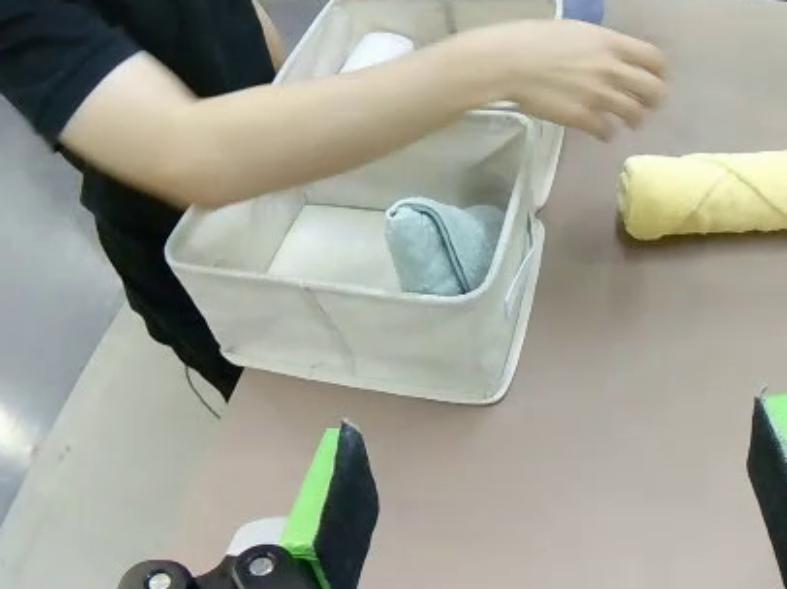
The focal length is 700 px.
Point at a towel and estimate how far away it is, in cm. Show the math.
Position in the image: (442, 245)
Edges: (435, 295), (446, 207)
Apparent span = sqrt((446 - 435)^2 + (295 - 207)^2) = 89 px
Physical span ≈ 6.5 cm
Distance = focal length * physical span / apparent span = 700 * 6.5 / 89 = 51.1 cm
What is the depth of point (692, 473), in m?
0.52
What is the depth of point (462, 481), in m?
0.53
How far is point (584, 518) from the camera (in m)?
0.50
